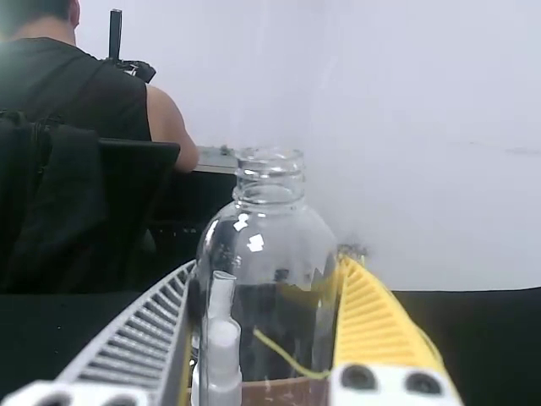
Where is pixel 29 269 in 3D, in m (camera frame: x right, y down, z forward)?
(-0.305, 0.093, 0.505)

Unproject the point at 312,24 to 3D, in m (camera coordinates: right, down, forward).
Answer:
(0.244, -0.838, 1.846)

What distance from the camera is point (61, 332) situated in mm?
394

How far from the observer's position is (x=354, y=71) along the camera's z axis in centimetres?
144.7

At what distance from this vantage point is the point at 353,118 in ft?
4.644

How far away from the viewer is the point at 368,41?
1.384 meters

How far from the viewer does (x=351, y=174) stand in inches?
54.28

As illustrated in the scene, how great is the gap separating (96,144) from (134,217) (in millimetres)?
155

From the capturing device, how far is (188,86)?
6.170ft

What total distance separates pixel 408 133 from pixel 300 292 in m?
1.125

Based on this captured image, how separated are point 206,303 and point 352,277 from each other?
4.4cm

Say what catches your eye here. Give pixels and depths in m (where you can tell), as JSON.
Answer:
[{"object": "bottle", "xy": [269, 255], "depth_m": 0.104}, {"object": "glass", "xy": [221, 339]}]

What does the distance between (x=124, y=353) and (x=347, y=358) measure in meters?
0.051

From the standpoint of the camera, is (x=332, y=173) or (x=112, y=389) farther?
(x=332, y=173)

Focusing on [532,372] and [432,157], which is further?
[432,157]

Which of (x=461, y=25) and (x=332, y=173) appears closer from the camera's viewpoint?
(x=461, y=25)

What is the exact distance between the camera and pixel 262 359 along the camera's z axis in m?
0.108

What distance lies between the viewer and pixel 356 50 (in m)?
1.452
